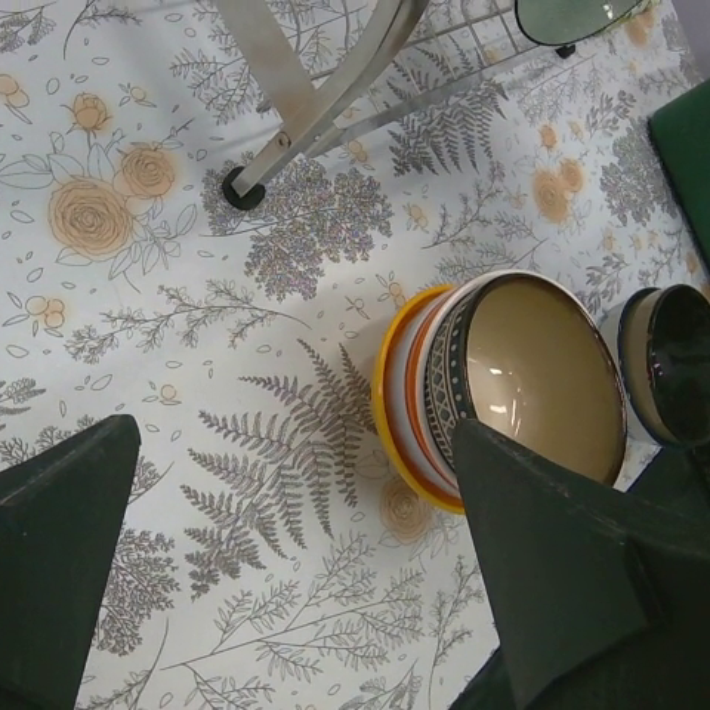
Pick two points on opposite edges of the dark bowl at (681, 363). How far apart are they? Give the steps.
Actual size ≈ 11.0 cm
Edge pixels: (664, 289), (686, 448)
Size in pixels = √((686 - 664)² + (448 - 289)²) = 161 px
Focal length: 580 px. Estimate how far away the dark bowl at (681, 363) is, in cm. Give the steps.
Distance from the camera = focal length · actual size / size in pixels = 580 · 11.0 / 161 = 39.6 cm
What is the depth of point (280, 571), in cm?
30.0
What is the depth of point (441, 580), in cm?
35.1
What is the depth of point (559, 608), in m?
0.089
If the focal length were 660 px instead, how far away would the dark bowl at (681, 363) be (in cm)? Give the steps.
Distance from the camera = focal length · actual size / size in pixels = 660 · 11.0 / 161 = 45.1 cm
